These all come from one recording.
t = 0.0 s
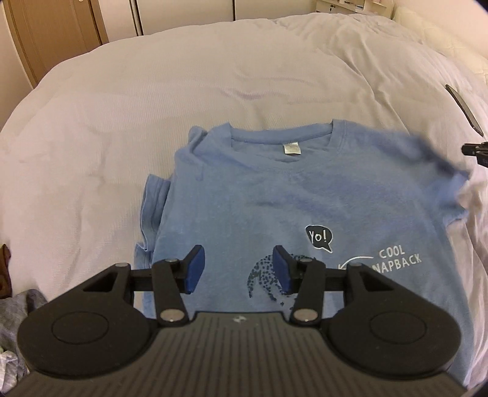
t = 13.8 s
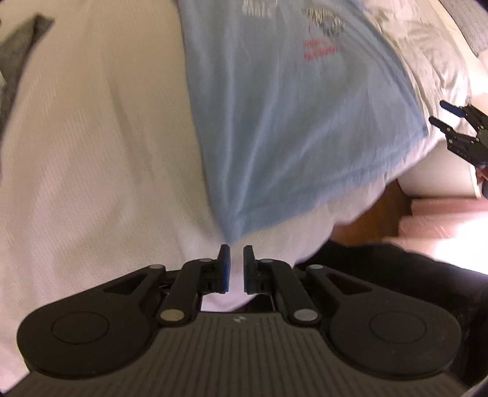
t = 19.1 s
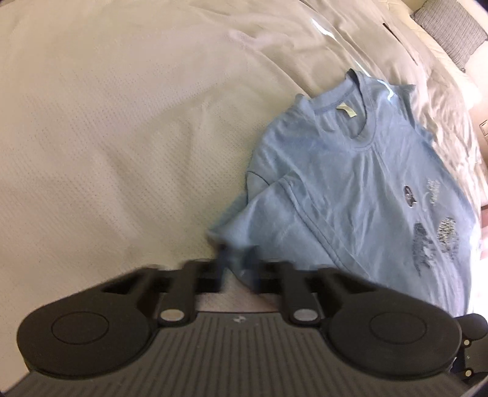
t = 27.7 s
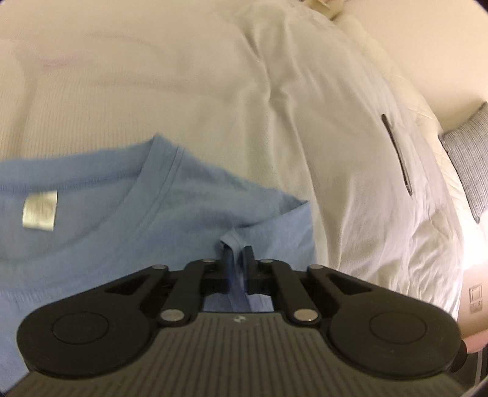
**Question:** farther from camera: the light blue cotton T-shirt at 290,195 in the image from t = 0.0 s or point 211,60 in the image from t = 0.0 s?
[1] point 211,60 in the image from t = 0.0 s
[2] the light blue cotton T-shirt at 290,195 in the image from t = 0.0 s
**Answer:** [1]

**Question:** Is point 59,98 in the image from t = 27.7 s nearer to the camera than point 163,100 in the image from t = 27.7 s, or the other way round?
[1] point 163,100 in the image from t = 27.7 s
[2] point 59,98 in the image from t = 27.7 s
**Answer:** [2]

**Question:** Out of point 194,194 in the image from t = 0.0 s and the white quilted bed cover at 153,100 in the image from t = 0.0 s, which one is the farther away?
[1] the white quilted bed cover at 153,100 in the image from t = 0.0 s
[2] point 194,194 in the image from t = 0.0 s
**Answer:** [1]

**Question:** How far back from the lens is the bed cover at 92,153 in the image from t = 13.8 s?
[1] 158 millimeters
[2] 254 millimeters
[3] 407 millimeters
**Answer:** [1]

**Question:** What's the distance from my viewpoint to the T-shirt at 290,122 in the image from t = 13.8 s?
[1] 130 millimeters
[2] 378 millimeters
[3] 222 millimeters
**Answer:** [3]

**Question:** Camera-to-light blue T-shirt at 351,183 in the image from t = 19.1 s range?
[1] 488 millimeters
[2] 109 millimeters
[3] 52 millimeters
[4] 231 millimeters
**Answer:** [4]

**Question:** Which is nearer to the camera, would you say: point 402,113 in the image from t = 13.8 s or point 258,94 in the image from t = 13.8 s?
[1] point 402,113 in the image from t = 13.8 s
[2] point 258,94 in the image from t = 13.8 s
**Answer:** [2]

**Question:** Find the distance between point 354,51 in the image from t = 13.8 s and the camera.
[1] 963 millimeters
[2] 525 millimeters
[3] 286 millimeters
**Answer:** [3]

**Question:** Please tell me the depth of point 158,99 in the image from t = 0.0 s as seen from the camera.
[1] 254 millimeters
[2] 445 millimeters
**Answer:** [2]

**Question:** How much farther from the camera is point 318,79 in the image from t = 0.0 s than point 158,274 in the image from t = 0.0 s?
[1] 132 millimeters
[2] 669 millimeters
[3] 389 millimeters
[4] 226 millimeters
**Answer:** [3]

